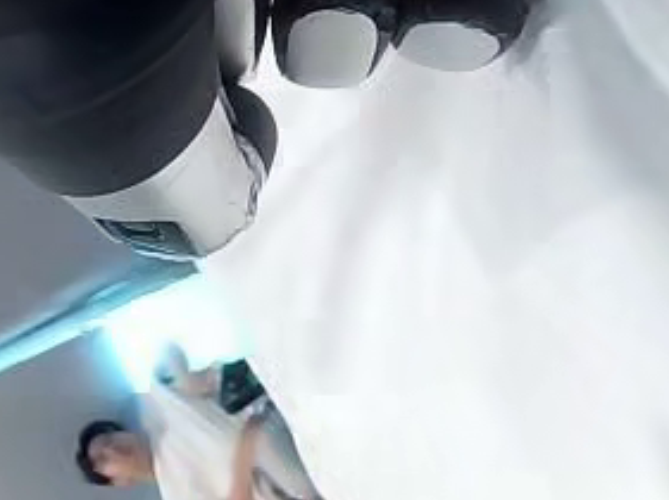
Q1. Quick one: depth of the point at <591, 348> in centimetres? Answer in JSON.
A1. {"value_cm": 13.2}

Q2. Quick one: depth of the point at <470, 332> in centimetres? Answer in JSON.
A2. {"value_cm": 16.2}

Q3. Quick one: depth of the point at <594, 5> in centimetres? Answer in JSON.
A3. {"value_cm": 11.8}

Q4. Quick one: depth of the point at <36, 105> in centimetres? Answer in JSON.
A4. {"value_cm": 6.3}

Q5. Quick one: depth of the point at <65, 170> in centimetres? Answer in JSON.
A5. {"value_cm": 7.6}

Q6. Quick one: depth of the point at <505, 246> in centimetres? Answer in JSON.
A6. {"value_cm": 14.5}

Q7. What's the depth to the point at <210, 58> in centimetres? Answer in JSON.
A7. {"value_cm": 7.8}

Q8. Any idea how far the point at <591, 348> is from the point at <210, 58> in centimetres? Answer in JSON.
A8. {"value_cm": 8.6}

